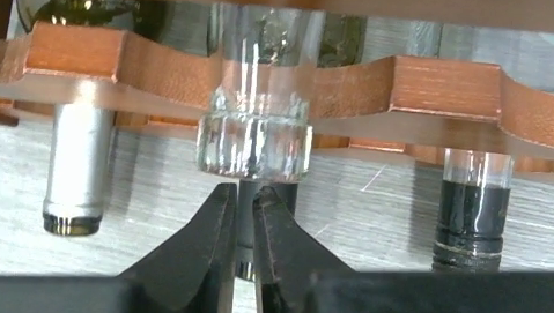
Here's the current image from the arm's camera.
Q1. Which is closest to the camera between the point at (x=197, y=201) and the point at (x=47, y=88)?
A1. point at (x=47, y=88)

Q2. Compared with the point at (x=267, y=46), is the point at (x=374, y=161) closer to the camera? Yes or no?
A2. No

Q3. How far back from the lens is the point at (x=1, y=65)? Use centimetres. Digits only.
A3. 14

Q4. What is the depth value of the point at (x=185, y=34)? Use centimetres. Digits only.
A4. 28

Q5. Depth reading at the point at (x=474, y=255)? Use centimetres. Digits only.
A5. 22

Q6. How much distance lies between the point at (x=185, y=34) and the point at (x=1, y=65), point to point? Use centimetres. Digits only.
A6. 15

